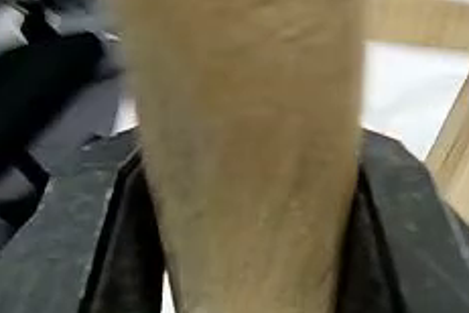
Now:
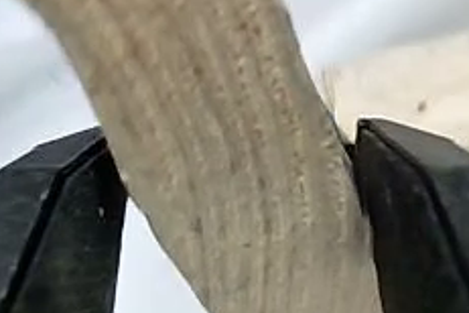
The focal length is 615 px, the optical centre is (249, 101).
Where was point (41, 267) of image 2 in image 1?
on the gripper
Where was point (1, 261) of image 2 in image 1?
on the gripper
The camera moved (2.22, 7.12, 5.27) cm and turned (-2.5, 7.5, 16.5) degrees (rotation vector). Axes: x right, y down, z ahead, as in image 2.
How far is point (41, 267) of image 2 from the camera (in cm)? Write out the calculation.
Match in image 1: it moves with the camera, so can't triangulate
Depth by eye ≈ 6.4 cm
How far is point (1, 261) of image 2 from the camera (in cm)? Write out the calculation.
Match in image 1: it moves with the camera, so can't triangulate
Depth by eye ≈ 6.2 cm
